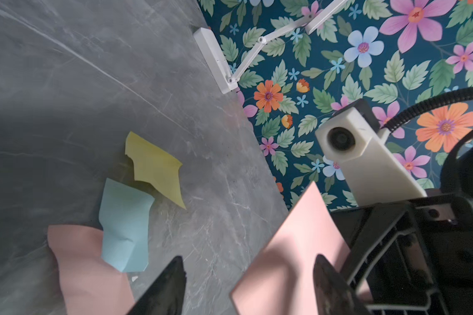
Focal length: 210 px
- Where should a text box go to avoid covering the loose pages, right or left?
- Right
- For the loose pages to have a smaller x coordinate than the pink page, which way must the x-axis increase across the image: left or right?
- Right
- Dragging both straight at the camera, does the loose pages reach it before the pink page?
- No
